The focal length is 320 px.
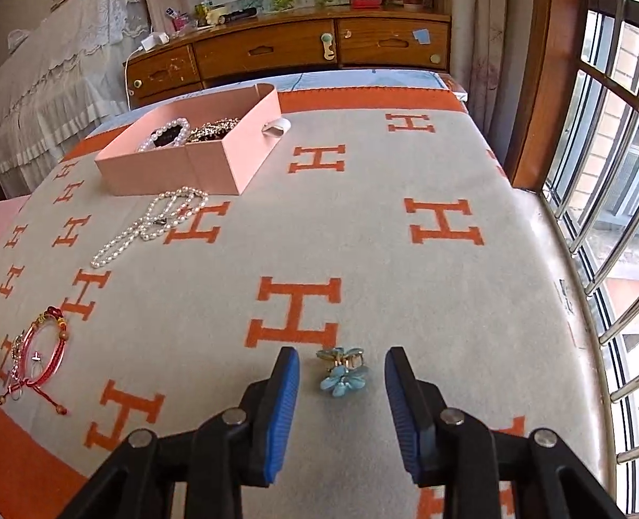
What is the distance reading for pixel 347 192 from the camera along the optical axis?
0.225m

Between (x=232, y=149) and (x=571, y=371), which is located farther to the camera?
(x=232, y=149)

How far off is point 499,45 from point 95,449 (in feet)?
3.531

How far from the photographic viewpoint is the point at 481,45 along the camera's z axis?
677 mm

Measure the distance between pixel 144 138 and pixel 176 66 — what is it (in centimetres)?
88.2

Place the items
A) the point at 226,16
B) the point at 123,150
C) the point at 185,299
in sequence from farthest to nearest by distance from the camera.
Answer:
the point at 226,16, the point at 123,150, the point at 185,299

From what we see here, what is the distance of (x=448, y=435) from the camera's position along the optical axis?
0.066 meters

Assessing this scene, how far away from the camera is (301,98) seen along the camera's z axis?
0.369m

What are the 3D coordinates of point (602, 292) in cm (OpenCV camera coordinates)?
(58.0, 6.1, 46.1)

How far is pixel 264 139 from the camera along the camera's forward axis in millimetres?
264

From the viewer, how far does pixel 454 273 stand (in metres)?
0.167

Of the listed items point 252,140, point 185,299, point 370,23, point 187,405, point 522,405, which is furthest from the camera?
point 370,23

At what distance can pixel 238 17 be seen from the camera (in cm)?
108.1

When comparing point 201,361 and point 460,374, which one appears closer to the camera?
point 460,374

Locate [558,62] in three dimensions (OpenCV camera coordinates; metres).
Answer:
(0.523, -0.456, 0.462)

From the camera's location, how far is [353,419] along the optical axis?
12.4 centimetres

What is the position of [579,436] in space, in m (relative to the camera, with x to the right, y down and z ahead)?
(0.120, 0.082, 0.094)

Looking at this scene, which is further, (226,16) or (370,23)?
(226,16)

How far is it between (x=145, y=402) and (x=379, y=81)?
451 millimetres

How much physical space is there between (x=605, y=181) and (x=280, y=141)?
1.958 ft

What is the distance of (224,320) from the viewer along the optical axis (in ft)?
0.546

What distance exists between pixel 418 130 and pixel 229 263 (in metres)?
0.215

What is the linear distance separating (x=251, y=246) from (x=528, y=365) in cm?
17.3
